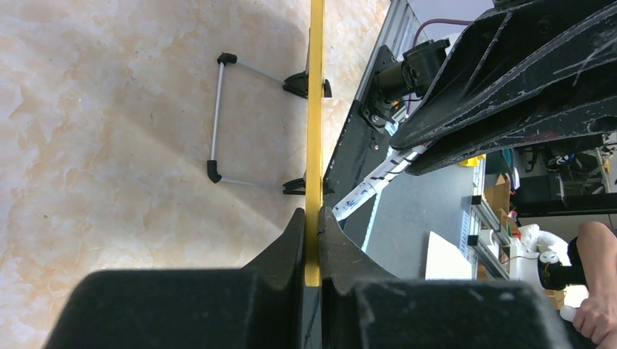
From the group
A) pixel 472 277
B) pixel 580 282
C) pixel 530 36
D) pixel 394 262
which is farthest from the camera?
pixel 580 282

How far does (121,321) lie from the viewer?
0.105ft

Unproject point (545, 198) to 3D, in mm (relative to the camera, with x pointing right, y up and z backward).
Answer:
(2327, -243, -3123)

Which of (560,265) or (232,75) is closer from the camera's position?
(232,75)

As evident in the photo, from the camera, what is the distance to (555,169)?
3458 millimetres

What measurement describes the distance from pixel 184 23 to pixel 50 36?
127mm

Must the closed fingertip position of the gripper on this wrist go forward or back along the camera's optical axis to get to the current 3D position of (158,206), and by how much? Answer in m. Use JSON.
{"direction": "forward", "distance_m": 0.151}

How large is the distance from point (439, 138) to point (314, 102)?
0.06 m

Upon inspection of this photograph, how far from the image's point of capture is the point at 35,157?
0.24 m

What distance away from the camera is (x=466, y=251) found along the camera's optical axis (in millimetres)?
784

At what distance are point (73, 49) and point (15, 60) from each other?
4.1 centimetres

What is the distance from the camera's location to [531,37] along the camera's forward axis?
13.8cm

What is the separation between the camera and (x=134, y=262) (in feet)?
0.91

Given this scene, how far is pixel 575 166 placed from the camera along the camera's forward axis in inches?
131.20

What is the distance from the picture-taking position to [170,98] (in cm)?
32.3

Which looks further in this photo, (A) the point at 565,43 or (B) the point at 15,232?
(B) the point at 15,232

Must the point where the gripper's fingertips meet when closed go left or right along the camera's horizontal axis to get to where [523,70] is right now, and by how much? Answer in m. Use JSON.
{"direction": "right", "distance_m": 0.081}

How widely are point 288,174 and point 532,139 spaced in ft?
1.03

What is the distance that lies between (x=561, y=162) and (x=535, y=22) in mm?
4216

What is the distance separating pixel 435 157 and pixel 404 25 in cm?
70.3

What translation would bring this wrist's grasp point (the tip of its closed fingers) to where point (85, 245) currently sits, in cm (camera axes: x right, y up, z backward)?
(-18.8, -3.9, -10.6)

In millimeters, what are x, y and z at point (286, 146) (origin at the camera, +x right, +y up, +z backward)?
(-37, 38, -425)

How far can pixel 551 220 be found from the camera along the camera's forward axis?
2.98 metres

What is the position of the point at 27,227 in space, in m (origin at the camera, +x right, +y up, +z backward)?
(-0.214, -0.040, -0.232)

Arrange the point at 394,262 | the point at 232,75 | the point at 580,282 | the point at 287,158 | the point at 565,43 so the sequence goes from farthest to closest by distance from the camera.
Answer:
the point at 580,282
the point at 394,262
the point at 287,158
the point at 232,75
the point at 565,43

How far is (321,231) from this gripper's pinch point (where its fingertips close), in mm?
38

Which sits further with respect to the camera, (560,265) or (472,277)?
(560,265)
